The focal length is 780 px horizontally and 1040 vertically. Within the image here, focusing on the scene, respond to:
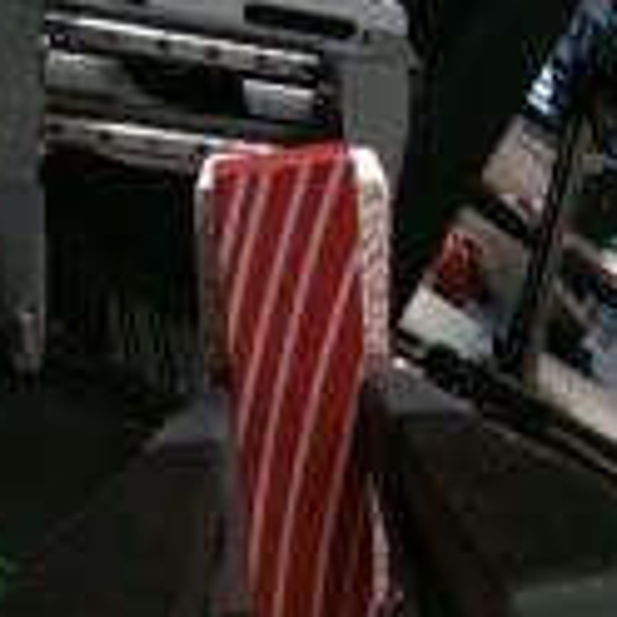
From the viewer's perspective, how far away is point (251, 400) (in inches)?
4.93

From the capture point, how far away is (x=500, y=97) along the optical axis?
30.42 inches

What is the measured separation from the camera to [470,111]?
2.528 ft

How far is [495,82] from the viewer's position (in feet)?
2.508

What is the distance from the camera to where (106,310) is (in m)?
0.664

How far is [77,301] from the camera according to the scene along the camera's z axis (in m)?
0.643

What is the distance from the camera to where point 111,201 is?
70.7cm

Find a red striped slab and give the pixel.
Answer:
(296, 335)
